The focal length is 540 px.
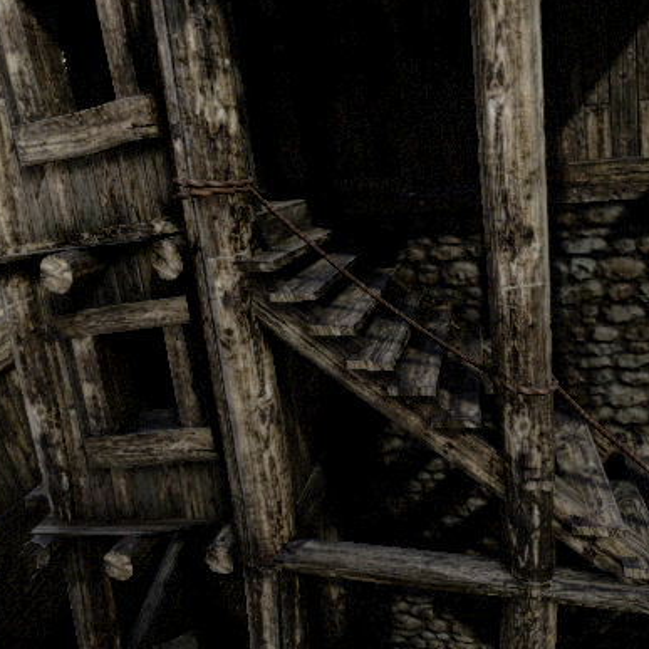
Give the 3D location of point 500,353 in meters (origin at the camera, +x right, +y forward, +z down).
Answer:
(1.29, 3.83, 0.21)

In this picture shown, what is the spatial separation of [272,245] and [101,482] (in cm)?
295

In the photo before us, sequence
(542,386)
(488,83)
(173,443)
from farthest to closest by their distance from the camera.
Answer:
(173,443)
(542,386)
(488,83)

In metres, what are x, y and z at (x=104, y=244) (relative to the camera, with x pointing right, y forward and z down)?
(-1.82, 4.58, -0.67)

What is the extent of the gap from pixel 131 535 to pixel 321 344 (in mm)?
2773

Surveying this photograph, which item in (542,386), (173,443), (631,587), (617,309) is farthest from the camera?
(617,309)

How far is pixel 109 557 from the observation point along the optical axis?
5152mm

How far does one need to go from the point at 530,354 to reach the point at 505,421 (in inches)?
22.7

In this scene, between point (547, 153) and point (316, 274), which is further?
point (547, 153)

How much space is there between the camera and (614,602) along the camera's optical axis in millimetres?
4087

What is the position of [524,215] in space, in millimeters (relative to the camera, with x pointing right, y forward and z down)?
(1331, 3476, -724)

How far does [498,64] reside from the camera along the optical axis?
128 inches

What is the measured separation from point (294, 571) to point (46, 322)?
3245 mm

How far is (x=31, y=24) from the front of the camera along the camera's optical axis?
4397mm

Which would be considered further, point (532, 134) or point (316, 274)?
point (316, 274)

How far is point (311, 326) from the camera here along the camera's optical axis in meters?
4.14

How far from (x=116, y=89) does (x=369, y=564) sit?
14.5 feet

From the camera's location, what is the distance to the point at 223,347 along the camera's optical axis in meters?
4.42

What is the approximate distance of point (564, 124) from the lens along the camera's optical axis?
5.17 m

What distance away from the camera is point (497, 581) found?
14.2ft

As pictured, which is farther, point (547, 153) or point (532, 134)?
point (547, 153)

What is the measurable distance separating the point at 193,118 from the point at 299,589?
13.9 feet

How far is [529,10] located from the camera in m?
3.17
